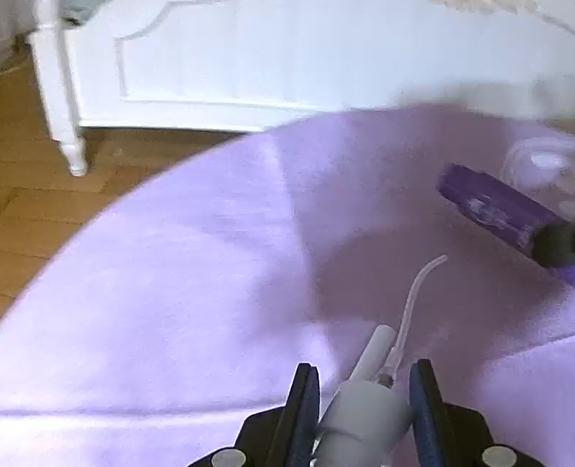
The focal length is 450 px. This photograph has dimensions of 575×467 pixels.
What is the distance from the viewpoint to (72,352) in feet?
0.539

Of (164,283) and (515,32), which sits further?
(515,32)

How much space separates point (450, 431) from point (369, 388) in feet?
0.109

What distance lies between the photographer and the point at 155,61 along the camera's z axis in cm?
98.6

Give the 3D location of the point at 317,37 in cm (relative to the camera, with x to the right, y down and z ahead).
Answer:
(5.2, -42.8, 90.9)

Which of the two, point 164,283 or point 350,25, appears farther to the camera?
point 350,25

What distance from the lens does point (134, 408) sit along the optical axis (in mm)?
150

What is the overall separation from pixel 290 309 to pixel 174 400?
0.206ft

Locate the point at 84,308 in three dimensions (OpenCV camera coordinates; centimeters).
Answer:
(-9.1, 3.1, 18.1)

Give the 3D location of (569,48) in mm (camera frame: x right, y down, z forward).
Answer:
(619, -441, 808)

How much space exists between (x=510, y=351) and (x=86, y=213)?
3.656 feet

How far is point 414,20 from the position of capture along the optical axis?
84.8 cm

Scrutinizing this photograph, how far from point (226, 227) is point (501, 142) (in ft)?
0.692

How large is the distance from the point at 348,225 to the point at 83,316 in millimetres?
136

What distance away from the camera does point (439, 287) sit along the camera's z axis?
7.93 inches

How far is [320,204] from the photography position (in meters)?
0.237

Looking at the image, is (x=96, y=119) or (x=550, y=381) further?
(x=96, y=119)

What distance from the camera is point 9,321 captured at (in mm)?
173

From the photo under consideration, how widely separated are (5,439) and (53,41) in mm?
1068

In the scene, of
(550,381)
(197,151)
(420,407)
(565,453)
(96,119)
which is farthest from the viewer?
(197,151)

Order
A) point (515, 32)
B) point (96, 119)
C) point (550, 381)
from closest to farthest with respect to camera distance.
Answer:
1. point (550, 381)
2. point (515, 32)
3. point (96, 119)

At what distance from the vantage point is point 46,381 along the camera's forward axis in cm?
15.3

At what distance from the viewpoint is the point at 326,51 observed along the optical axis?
36.53 inches
